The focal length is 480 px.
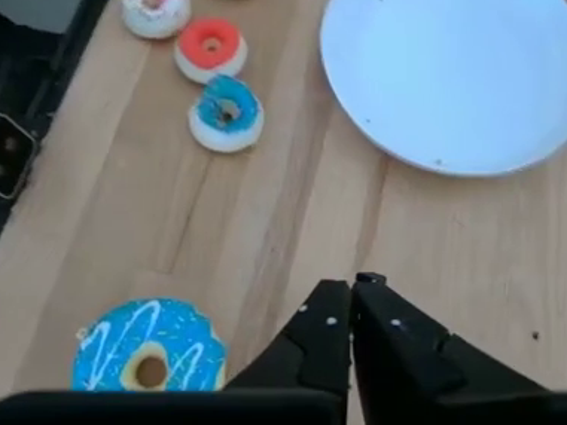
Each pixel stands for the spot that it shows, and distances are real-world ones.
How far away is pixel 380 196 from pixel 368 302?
23.8cm

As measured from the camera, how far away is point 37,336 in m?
0.29

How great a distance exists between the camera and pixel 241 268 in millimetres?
306

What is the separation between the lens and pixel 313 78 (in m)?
0.34

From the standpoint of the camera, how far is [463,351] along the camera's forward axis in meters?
0.07

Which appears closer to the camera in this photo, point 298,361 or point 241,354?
point 298,361

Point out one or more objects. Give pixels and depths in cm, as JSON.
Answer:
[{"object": "big blue donut", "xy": [146, 352], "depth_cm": 26.7}]

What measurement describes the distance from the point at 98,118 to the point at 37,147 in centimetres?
4.3

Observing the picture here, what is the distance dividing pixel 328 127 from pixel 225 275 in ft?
0.41

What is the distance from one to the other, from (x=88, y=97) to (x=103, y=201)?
7.8 cm

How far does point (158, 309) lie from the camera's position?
27.1cm

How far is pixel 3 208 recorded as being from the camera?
31.3 centimetres

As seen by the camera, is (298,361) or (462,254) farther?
(462,254)

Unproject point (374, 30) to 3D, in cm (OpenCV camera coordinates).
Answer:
(6.7, -13.3, 34.7)

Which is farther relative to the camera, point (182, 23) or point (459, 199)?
point (182, 23)

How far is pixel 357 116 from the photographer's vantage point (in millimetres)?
319

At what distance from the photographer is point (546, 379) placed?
0.29 m

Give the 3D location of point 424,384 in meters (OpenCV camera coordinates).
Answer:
(0.018, 0.022, 0.060)
